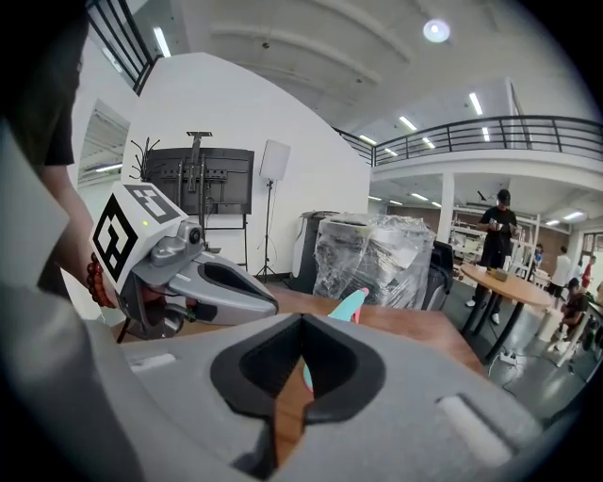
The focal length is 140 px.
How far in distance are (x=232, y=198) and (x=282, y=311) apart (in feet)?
4.157

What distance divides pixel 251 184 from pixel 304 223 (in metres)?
0.702

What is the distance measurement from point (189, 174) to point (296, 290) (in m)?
1.645

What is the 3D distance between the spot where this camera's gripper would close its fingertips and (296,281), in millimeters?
1635

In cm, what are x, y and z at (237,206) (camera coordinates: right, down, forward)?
(-65.5, -35.4, 133.7)

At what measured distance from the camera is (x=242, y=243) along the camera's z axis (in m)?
1.541

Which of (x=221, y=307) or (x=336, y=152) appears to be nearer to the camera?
(x=221, y=307)

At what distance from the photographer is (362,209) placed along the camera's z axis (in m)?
2.441

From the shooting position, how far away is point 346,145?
1.998 m

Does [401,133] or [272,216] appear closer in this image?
[272,216]

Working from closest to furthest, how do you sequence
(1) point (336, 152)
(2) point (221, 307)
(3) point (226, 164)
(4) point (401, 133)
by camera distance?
(2) point (221, 307), (3) point (226, 164), (1) point (336, 152), (4) point (401, 133)

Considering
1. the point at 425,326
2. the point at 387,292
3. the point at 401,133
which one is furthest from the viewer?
the point at 401,133

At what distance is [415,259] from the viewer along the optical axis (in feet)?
1.835

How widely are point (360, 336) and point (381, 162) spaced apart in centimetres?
536.9

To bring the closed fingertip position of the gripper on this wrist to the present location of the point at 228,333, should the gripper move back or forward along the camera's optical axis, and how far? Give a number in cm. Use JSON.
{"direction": "back", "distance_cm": 3.7}

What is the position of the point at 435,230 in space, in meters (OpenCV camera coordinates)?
(4.363, -0.383, 3.679)

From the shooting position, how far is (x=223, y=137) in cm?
116.5

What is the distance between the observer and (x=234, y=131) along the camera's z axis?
1197 mm

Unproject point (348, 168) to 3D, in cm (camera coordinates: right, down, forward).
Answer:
(72.3, -118.7, 208.4)

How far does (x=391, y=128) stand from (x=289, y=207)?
14.496ft

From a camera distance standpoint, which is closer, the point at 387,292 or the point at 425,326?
the point at 425,326

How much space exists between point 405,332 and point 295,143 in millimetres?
1994

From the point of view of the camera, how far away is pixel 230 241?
1474mm

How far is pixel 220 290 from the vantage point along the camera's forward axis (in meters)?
0.106

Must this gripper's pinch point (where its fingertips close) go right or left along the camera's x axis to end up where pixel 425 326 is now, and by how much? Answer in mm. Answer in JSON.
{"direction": "right", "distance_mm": 396}

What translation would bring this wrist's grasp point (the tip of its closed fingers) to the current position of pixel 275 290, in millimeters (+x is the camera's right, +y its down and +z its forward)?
(-99, 135, 421)

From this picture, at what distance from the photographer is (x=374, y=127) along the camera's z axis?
3450 mm
